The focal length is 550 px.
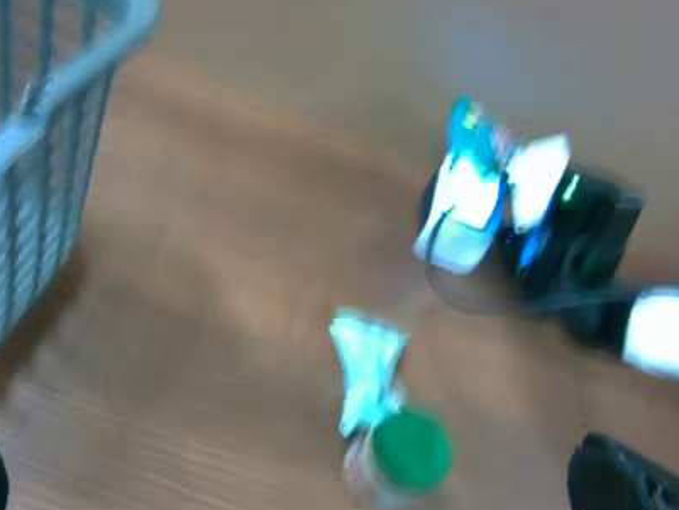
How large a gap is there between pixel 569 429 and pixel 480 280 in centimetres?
20.7

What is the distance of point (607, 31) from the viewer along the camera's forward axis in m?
0.687

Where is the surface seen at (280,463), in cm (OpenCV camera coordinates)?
(-5.4, 18.7, 48.4)

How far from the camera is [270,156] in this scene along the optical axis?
734mm

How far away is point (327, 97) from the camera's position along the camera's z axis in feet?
2.588

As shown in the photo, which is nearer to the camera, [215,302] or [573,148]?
[215,302]

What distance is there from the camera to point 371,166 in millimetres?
803

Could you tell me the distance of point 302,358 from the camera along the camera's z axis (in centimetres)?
56.0

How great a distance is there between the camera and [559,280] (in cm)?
50.3

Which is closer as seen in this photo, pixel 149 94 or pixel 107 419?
pixel 107 419

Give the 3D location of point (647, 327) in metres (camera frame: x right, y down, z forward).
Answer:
(0.235, 0.056, 0.439)

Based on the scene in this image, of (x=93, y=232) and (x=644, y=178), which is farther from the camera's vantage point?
(x=644, y=178)

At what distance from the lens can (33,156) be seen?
28.1 centimetres

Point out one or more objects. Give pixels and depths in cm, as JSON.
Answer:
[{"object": "green packet", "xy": [473, 195], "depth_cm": 70.2}]

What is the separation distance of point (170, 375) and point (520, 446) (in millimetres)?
377

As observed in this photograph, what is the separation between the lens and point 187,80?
0.768m

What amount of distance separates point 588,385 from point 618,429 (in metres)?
0.058

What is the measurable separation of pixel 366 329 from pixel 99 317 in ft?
0.858
